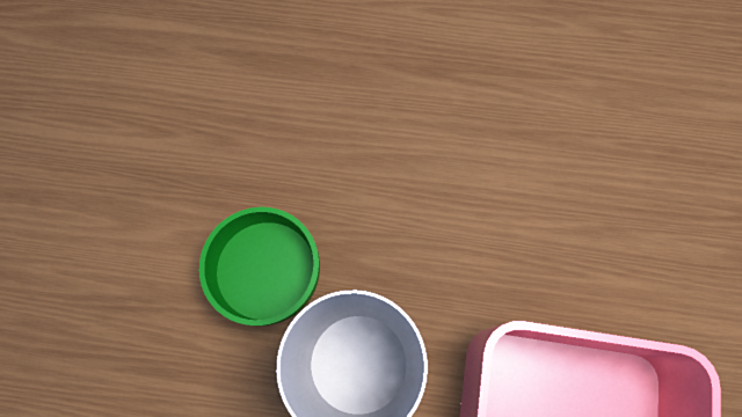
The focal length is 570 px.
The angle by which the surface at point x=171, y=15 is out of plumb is 90 deg.
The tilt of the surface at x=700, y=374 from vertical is 0 deg.
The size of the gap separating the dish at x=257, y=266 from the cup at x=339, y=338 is 16 mm.
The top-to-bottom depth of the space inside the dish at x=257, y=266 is 23 mm.
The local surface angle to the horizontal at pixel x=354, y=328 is 0 deg.
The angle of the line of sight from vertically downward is 15 deg.
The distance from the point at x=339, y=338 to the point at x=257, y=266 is 71 mm.
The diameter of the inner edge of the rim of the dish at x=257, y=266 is 68 mm.
